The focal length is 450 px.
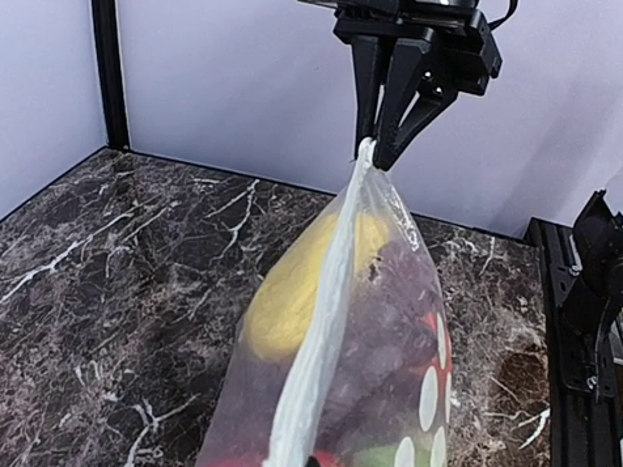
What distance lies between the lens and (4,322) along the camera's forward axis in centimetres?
38.8

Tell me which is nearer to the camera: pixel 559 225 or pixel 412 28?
pixel 412 28

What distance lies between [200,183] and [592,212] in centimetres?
50.3

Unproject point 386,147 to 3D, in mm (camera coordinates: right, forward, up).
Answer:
(45, 265, 52)

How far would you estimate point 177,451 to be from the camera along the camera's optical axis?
1.017 ft

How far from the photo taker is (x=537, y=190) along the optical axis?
0.601m

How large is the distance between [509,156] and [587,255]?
0.821 feet

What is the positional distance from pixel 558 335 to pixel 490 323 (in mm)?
79

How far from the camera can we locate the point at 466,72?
261 millimetres

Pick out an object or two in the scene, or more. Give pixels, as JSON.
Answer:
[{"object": "zipper strip", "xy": [316, 368]}]

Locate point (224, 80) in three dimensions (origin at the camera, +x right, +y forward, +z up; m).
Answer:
(-0.132, 0.656, 0.236)

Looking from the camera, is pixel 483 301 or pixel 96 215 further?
pixel 96 215

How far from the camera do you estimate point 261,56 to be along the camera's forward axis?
619 millimetres

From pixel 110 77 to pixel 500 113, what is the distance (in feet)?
2.054

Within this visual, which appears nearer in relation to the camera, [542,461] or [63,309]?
[542,461]

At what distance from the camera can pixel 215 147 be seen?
0.725 meters

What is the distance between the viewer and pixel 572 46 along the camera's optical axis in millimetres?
478

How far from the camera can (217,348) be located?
0.399 meters
